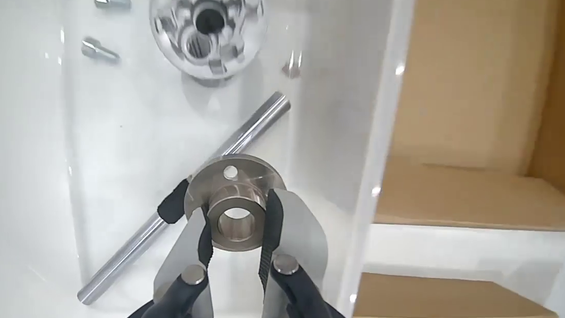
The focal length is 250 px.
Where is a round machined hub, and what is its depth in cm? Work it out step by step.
Pixel: (234, 186)
Endpoints: (190, 182), (264, 214)
Apparent size = sqrt((264 - 190)^2 + (214 - 182)^2) = 81 px
True size: about 4.0 cm
Distance from the camera = focal length * true size / apparent size = 250 * 4.0 / 81 = 12.3 cm
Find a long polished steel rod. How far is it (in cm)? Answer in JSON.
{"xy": [278, 105], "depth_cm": 19.5}
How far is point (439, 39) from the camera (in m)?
0.19
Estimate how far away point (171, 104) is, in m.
0.20
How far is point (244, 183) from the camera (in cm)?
12.1
